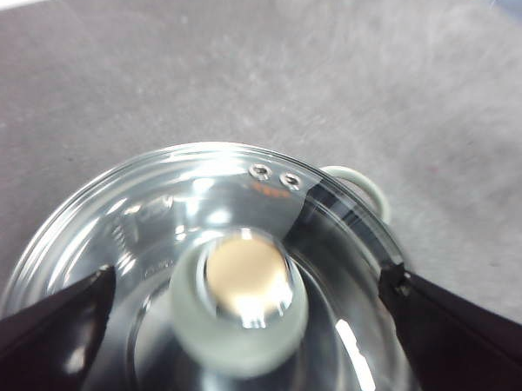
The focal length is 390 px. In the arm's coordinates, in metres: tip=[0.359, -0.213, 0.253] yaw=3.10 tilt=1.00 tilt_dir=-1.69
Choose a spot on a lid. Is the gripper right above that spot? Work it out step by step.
Lid: pixel (246, 255)
Going straight down, the gripper lands at: (235, 328)
Error right in the image ≈ 0.005 m
Error up in the image ≈ 0.034 m
Image right, in the arm's axes = (cos(yaw), sin(yaw)) = (cos(3.10), sin(3.10)) = (-0.999, 0.042)
Image up, in the arm's axes = (-sin(yaw), cos(yaw)) = (-0.042, -0.999)
Move = error right * image right + error up * image up = 0.005 * (-0.999, 0.042) + 0.034 * (-0.042, -0.999) = (-0.006, -0.034) m
Target = tip + move = (0.359, -0.213) + (-0.006, -0.034) = (0.353, -0.247) m
Length of the move = sqrt((-0.006)^2 + (-0.034)^2) = 0.035 m
Lined up (within 0.02 m)? 0.035 >= 0.02, so no
